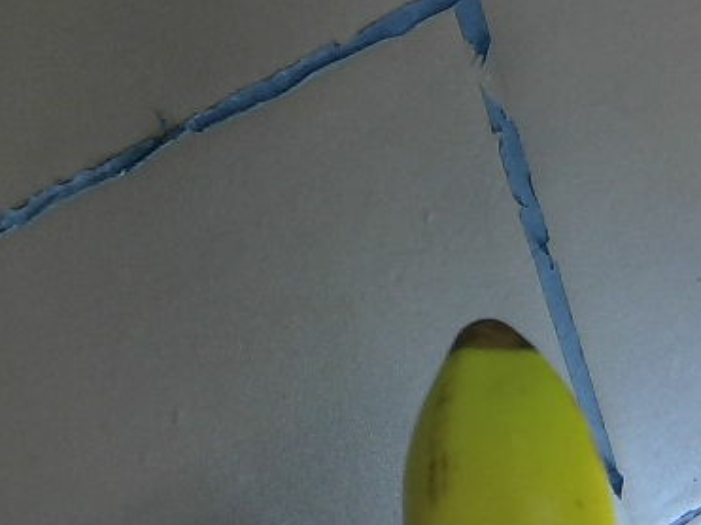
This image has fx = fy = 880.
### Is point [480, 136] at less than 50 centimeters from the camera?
Yes

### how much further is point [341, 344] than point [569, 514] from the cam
22.3 centimeters

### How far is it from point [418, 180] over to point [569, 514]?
20.6 centimeters

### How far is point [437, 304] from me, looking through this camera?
37.1 centimeters

